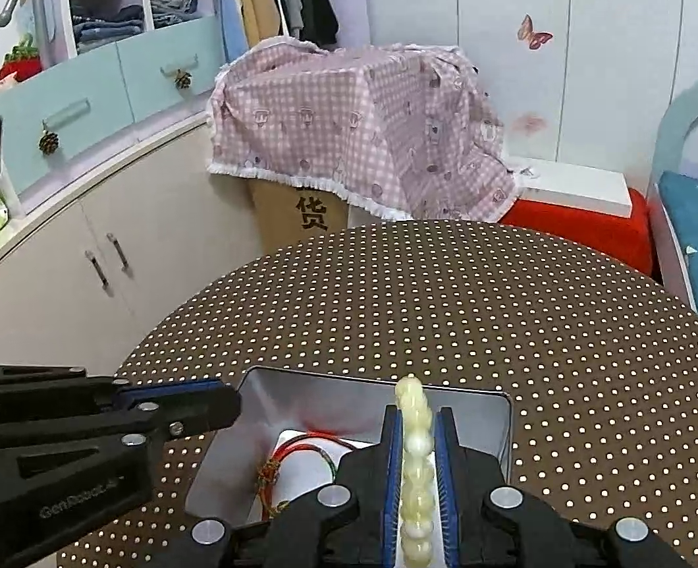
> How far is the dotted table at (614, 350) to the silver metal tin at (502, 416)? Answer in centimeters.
15.0 centimeters
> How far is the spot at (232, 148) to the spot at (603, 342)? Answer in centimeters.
102.6 centimeters
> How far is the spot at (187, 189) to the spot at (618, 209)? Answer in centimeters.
125.2 centimeters
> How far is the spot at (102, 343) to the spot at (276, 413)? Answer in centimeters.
81.9 centimeters
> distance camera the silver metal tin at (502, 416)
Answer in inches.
7.1 inches
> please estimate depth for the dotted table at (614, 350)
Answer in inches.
10.2 inches
